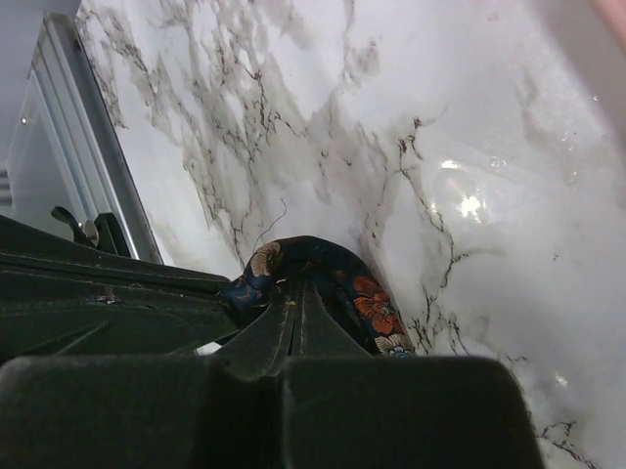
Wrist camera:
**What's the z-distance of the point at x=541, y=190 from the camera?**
12.3 centimetres

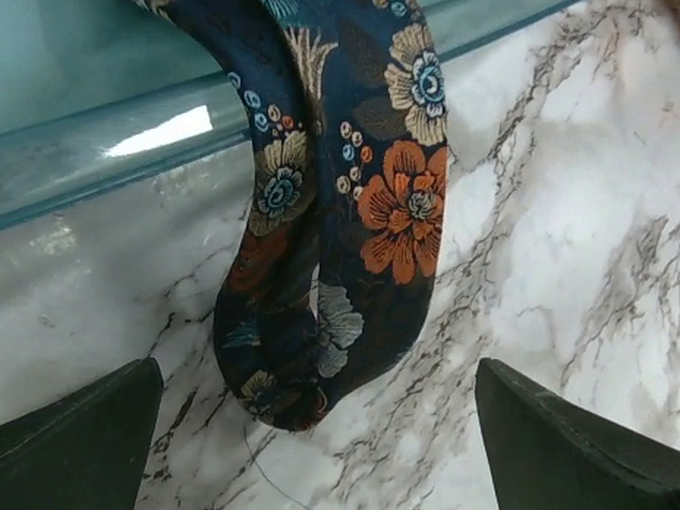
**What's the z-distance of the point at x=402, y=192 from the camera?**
11.5 centimetres

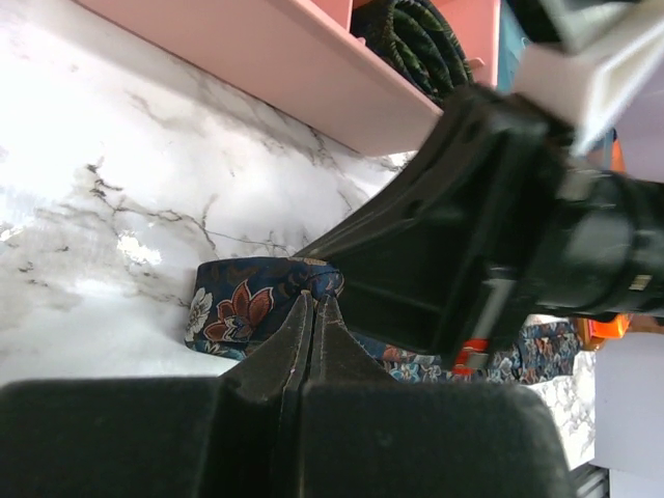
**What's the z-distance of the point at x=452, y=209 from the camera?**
14.1 centimetres

